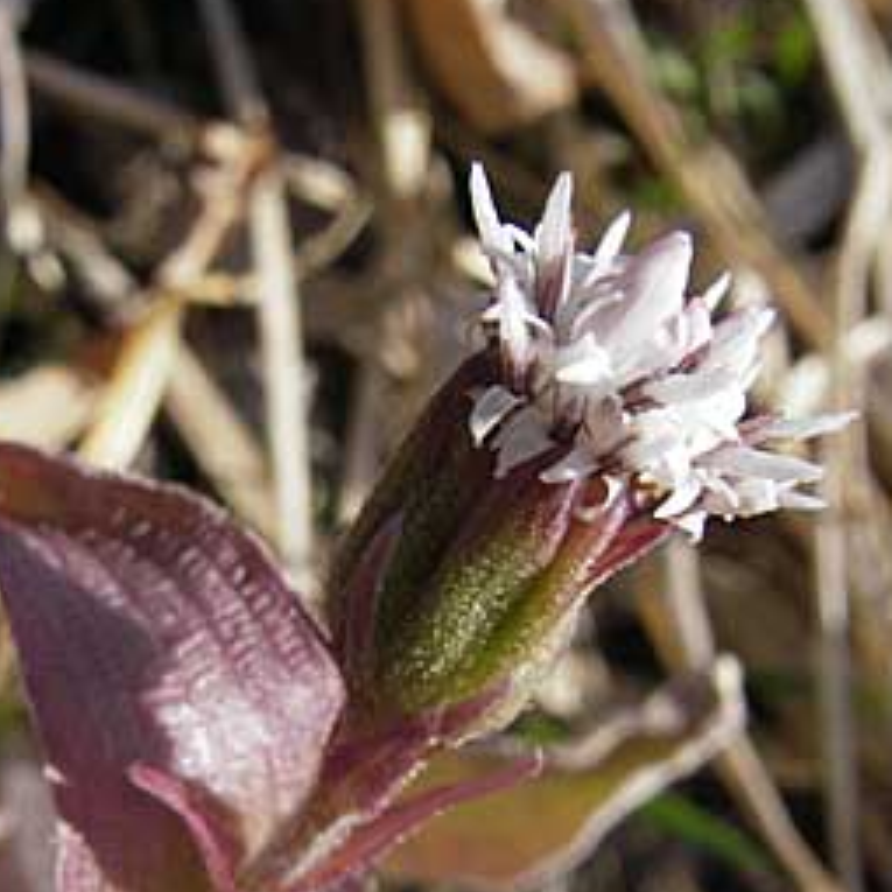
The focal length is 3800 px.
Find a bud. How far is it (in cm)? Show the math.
Location: (550, 470)
Endpoints: (362, 708), (690, 239)
Span in pixels = √((690 - 362)² + (708 - 239)²) = 572 px
Physical span ≈ 1.4 cm
Depth = focal length × physical span / span in pixels = 3800 × 1.4 / 572 = 9.3 cm
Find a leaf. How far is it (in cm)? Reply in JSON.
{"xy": [145, 683], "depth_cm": 10.8}
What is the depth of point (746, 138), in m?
0.156
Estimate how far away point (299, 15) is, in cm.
15.8
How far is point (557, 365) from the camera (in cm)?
9.2
